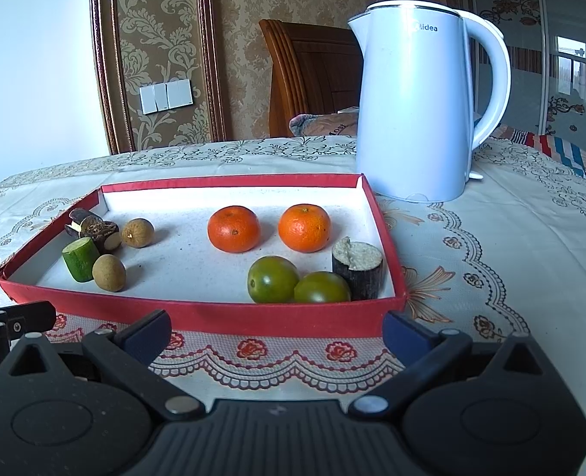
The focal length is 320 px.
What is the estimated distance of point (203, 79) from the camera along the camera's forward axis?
0.959 metres

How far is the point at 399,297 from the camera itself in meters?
0.167

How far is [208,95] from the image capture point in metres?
0.997

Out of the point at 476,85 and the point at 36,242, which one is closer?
the point at 36,242

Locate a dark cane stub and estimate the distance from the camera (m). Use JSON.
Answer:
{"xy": [357, 269], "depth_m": 0.193}

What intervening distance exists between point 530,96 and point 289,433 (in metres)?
3.693

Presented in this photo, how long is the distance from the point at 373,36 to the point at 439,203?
0.679 feet

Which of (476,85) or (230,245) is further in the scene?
(476,85)

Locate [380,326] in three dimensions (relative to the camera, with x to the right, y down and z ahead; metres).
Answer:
(0.051, 0.051, 0.177)

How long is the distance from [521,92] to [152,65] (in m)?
3.388

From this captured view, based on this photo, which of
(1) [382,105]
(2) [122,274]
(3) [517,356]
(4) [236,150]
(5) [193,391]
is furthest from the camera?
(4) [236,150]

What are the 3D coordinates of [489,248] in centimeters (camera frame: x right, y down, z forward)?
(18.1, 1.0, 25.6)

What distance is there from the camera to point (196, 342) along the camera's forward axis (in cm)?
18.5

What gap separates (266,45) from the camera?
1113mm

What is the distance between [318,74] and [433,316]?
1.232 metres

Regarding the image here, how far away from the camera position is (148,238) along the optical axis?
0.275 metres

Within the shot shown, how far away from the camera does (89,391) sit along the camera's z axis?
5.1 centimetres

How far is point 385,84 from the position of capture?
0.321 m

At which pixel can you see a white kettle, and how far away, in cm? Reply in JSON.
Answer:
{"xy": [411, 103], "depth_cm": 31.3}
